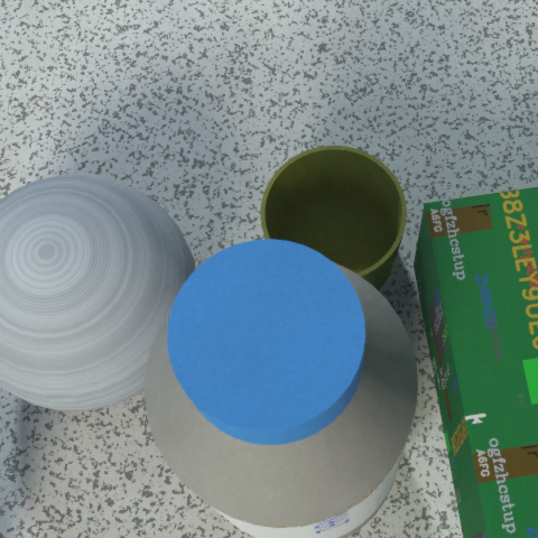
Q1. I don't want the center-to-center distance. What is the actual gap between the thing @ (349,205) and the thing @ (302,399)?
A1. 11 mm

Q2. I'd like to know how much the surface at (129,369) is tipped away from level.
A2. 69 degrees

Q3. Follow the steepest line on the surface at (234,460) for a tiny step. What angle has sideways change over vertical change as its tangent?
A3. 28 degrees

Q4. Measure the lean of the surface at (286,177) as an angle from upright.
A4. 3 degrees

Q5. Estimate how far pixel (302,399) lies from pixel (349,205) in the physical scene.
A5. 128 mm

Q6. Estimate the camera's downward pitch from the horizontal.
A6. 71 degrees

